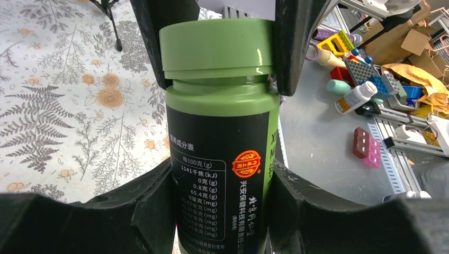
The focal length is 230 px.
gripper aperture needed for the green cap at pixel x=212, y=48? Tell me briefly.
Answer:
1.8 cm or so.
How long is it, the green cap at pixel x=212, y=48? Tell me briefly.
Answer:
It's about 4.2 cm long.
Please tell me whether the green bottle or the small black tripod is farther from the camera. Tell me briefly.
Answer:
That's the small black tripod.
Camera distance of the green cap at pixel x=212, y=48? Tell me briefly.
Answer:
Roughly 7.6 cm from the viewpoint.
